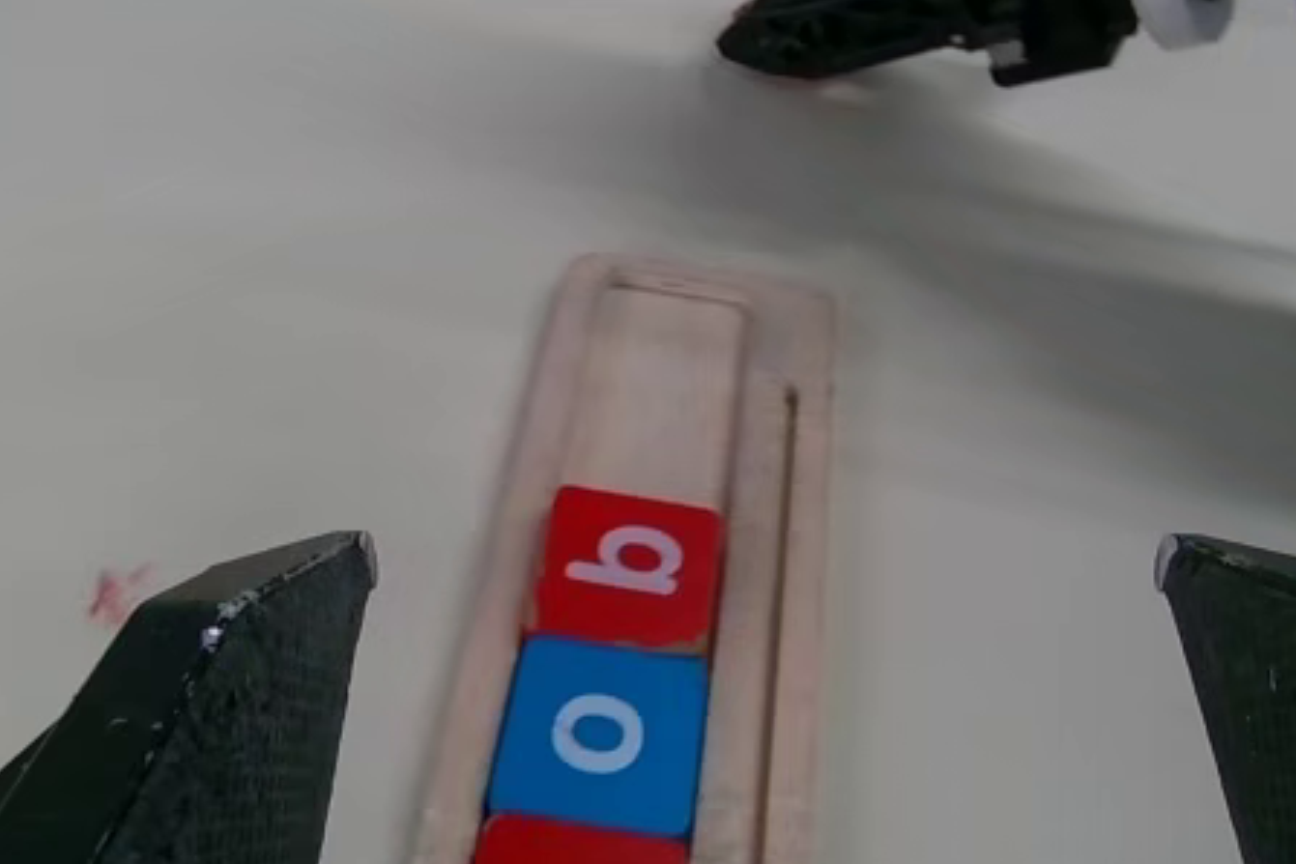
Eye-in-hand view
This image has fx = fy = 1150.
the blue tile at 607,723 width (real): 3 cm.
more remote of the blue tile at 607,723 and the long pale wooden tray: The long pale wooden tray.
range the long pale wooden tray at 676,381 to the blue tile at 607,723: 8 cm.
